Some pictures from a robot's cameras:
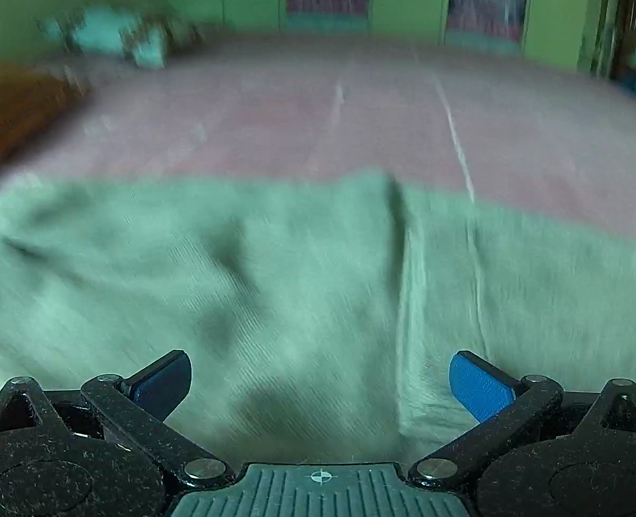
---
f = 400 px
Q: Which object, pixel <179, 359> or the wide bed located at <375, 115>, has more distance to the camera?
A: The wide bed located at <375, 115>
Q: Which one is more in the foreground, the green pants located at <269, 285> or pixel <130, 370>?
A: Pixel <130, 370>
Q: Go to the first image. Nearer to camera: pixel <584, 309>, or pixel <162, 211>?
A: Pixel <584, 309>
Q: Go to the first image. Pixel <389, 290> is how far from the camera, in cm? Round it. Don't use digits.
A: Twenty-one centimetres
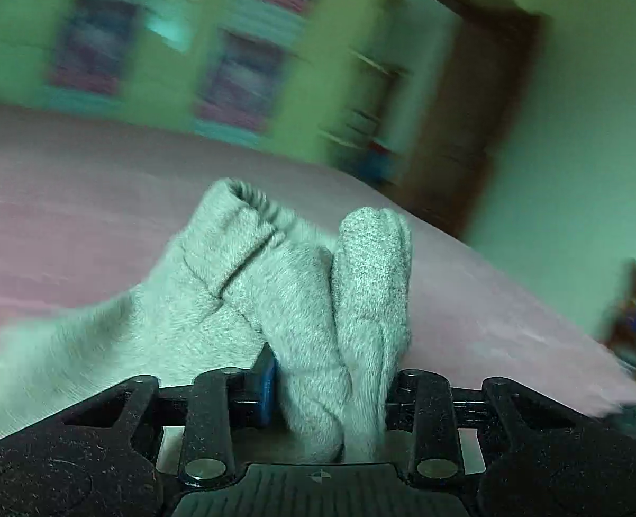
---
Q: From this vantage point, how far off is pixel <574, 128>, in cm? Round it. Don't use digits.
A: Two hundred four centimetres
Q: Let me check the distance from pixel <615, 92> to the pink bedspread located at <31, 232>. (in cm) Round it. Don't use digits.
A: Two hundred seventy-five centimetres
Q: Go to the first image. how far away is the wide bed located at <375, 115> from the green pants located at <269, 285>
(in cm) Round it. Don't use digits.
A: Thirty-four centimetres
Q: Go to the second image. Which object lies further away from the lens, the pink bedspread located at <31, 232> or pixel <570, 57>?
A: Pixel <570, 57>
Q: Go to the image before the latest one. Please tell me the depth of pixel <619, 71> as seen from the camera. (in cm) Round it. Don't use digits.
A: Three hundred seventy-six centimetres
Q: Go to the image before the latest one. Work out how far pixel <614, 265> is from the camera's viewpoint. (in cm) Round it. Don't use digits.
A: Twenty-three centimetres
